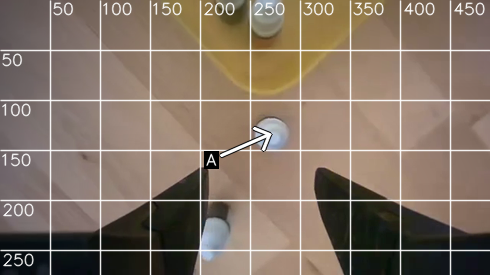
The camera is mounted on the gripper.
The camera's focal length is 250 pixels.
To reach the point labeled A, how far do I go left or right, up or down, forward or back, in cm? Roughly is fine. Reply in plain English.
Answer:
The move that takes the tool tip to the point labeled A, in its own frame, is 0 centimetres right, 2 centimetres up and 2 centimetres forward.
